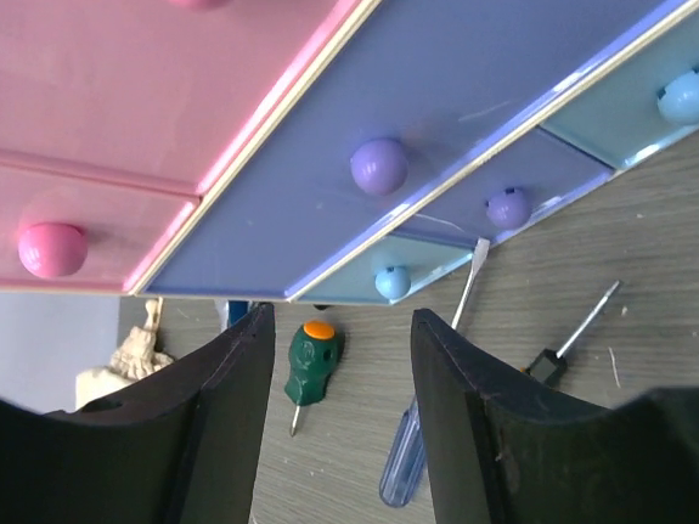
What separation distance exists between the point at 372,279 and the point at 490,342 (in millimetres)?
71

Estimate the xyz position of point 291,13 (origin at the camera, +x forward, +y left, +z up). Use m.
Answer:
(0.105, 0.013, 0.055)

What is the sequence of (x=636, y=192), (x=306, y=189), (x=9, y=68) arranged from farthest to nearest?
(x=636, y=192) > (x=306, y=189) > (x=9, y=68)

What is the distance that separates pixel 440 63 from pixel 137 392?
110 mm

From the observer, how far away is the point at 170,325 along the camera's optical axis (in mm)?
580

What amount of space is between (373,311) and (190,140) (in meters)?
0.209

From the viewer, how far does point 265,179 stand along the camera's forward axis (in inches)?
6.21

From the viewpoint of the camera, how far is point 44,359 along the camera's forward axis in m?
0.711

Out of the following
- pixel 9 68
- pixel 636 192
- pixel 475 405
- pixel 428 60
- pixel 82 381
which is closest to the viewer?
pixel 475 405

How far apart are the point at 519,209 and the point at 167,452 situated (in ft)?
0.591

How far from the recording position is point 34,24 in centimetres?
9.4

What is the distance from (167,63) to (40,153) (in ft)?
0.148

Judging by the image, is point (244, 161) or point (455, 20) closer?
point (455, 20)

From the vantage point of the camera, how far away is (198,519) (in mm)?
76

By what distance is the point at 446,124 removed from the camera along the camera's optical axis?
0.156 meters

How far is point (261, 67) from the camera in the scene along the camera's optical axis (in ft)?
0.383

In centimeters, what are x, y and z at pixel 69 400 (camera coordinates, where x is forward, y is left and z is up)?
(73.0, 43.2, -21.4)

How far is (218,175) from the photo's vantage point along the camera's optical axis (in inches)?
5.85

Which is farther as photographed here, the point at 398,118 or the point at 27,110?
the point at 398,118

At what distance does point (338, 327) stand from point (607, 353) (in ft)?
0.601

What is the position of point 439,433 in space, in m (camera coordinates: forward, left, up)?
(0.102, -0.019, -0.037)

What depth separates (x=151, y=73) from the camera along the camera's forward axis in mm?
111

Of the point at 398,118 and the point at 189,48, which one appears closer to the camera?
the point at 189,48
